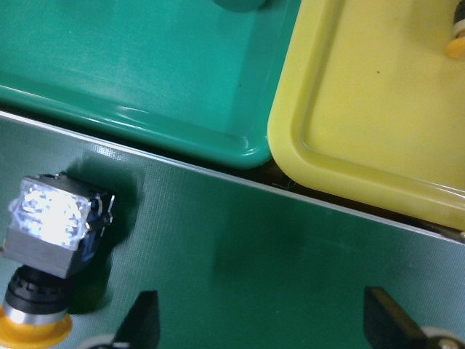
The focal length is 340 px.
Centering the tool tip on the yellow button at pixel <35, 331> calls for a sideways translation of 0.104 metres to the left.
